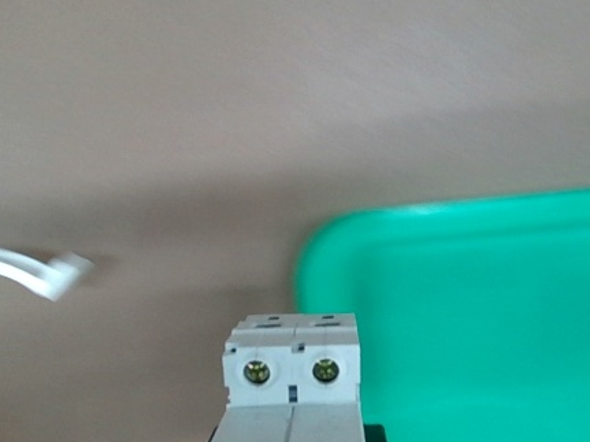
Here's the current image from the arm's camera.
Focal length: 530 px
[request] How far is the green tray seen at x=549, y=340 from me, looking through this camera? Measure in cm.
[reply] 27.9 centimetres
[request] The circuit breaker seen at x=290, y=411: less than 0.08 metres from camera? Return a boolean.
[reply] false
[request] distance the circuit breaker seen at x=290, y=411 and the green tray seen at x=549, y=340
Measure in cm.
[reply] 20.5 centimetres
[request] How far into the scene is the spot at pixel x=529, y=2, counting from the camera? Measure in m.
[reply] 0.253 metres
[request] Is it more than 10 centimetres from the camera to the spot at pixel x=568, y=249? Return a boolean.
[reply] true
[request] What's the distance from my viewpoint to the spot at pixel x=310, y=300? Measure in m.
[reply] 0.256 metres
